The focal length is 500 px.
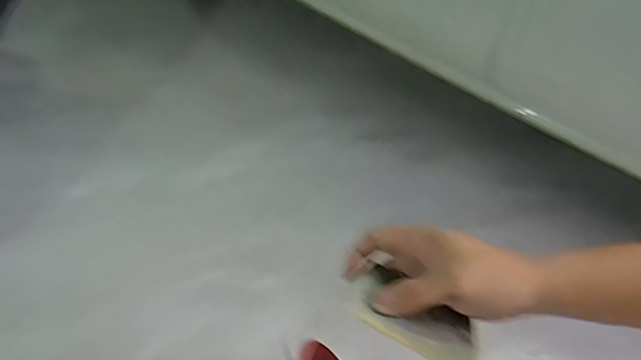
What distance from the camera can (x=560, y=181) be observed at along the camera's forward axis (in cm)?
170.5

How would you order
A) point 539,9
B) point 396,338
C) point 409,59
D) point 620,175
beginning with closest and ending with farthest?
1. point 396,338
2. point 539,9
3. point 620,175
4. point 409,59

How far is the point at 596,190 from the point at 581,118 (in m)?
0.274

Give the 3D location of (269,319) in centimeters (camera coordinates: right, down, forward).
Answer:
(-16.6, 45.5, 161.5)

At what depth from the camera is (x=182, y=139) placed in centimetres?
208.9

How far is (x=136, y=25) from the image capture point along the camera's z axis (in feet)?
7.220

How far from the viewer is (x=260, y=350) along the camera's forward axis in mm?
1604

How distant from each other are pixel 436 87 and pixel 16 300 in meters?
1.663

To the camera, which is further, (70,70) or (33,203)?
(70,70)

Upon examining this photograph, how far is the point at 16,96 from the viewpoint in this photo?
6.313 ft

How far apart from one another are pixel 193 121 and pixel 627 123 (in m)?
1.558

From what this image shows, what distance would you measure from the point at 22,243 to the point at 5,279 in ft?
0.452

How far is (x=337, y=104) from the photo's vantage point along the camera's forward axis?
1967 mm

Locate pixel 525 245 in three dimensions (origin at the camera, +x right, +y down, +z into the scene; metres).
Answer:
(0.743, 0.237, 1.828)

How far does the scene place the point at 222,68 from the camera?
2103 mm

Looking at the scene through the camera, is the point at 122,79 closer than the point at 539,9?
No

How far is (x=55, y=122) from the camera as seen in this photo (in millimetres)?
2000

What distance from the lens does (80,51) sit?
2167 mm

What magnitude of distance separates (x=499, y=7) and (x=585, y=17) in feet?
0.764

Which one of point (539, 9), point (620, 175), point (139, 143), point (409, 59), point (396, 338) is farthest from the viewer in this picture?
point (139, 143)

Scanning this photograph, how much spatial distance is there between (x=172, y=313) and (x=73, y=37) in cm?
130.1

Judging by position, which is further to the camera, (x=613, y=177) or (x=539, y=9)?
(x=613, y=177)

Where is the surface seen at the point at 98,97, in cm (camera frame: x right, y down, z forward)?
(-93.0, -34.7, 208.5)
